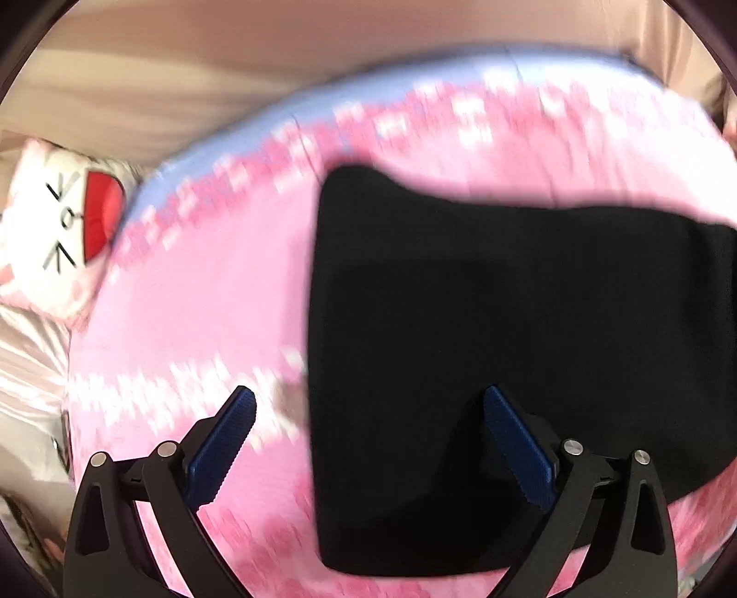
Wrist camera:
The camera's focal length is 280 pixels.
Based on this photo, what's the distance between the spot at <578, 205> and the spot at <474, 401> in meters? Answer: It comes to 0.174 m.
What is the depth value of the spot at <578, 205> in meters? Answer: 0.172 m or so.
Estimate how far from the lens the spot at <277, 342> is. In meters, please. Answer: That's 0.205 m.
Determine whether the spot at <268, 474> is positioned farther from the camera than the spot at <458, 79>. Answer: Nope.
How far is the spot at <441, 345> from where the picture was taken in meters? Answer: Roughly 0.164 m.
